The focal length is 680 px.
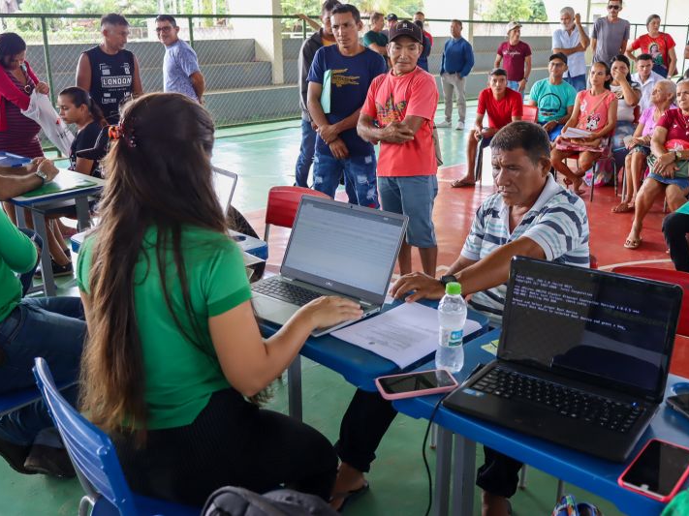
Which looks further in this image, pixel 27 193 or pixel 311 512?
pixel 27 193

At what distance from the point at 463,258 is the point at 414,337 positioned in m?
0.74

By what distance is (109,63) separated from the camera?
530 centimetres

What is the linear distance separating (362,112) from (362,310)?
83.0 inches

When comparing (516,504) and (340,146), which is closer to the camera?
(516,504)

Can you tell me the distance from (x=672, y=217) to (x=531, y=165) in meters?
2.35

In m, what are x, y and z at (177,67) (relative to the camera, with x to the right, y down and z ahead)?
(-1.64, -1.88, 6.77)

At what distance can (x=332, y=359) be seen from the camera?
174 centimetres

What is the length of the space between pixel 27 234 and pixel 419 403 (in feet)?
6.72

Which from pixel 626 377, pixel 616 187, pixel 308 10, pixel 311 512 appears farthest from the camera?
pixel 308 10

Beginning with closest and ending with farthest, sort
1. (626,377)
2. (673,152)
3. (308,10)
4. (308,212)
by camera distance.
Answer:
(626,377), (308,212), (673,152), (308,10)

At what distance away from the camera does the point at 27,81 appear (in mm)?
4801

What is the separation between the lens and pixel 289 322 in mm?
1710

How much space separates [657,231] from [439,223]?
5.62ft

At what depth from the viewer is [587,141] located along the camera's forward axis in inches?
250

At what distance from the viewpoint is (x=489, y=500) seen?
84.2 inches

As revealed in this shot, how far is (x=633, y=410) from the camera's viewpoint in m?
1.40

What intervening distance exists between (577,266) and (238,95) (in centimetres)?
1019

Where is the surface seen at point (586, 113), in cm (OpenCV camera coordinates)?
(230, -137, 649)

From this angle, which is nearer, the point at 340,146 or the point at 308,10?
the point at 340,146

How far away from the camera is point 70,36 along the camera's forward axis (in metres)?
11.1

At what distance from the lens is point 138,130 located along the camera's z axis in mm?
1501

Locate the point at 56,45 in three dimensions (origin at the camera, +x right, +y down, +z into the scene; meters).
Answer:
(-4.31, -3.18, 10.31)
